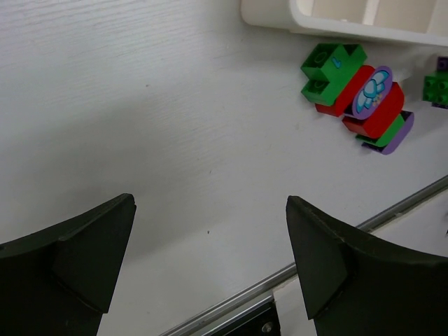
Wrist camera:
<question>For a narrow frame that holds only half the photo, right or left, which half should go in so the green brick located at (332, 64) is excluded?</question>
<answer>left</answer>
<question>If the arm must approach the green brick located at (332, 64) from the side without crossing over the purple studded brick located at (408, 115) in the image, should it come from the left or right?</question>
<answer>left</answer>
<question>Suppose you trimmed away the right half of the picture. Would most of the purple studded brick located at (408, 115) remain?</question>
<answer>no</answer>
